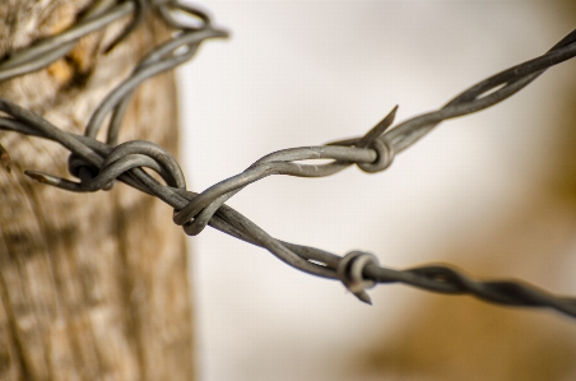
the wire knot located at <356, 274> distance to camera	26.9 cm.
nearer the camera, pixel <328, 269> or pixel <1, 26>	Pixel <328, 269>.
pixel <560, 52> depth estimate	27.7 cm.
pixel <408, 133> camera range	30.3 cm.
